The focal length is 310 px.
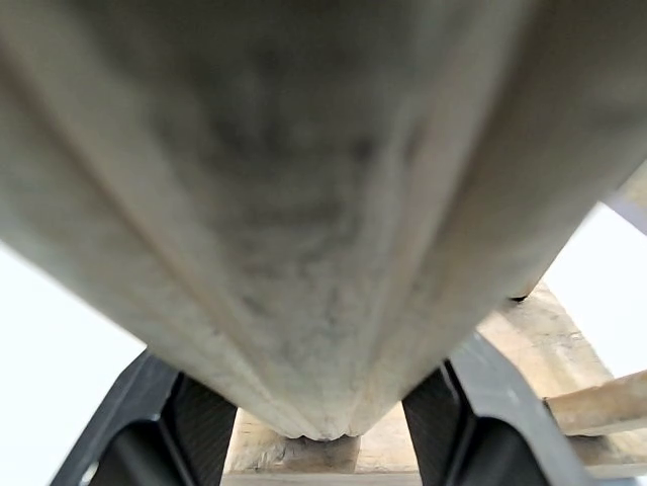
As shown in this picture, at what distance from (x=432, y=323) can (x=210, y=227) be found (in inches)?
1.73

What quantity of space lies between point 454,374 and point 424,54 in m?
0.06

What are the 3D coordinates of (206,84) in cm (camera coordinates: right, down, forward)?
(-1.2, -1.9, 3.3)

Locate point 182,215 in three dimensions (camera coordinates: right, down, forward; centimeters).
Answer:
(-1.9, -0.6, 4.2)

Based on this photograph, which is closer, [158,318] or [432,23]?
[432,23]

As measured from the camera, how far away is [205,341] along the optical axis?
60 millimetres

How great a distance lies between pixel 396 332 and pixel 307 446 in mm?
67

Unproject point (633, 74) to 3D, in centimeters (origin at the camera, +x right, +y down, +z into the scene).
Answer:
(3.5, -2.1, 3.3)

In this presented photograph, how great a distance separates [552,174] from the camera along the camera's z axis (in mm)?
40

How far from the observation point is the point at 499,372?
2.46 inches

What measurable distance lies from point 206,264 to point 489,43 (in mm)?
45

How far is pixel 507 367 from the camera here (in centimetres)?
6.4

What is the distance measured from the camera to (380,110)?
3.4 cm

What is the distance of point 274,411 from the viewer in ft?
0.25

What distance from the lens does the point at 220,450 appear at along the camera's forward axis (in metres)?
0.07

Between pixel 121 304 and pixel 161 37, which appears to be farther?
pixel 121 304

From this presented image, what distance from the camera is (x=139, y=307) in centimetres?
5.2

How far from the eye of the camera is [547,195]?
0.04 meters

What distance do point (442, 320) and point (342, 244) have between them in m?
0.03
